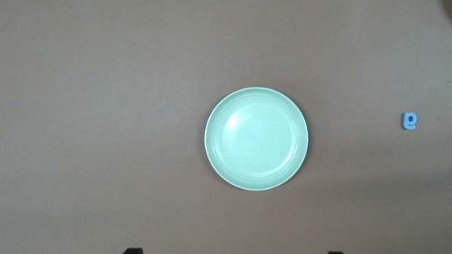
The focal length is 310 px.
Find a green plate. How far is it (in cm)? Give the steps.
Pixel: (256, 139)
Edge pixels: (204, 139), (308, 139)
Size in pixels = 308 − 204 = 104 px
Real size ≈ 20.1 cm
Distance = focal length × real size / size in pixels = 310 × 20.1 / 104 = 59.9 cm
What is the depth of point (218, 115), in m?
0.614
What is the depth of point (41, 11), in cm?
61.8
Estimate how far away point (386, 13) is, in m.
0.603
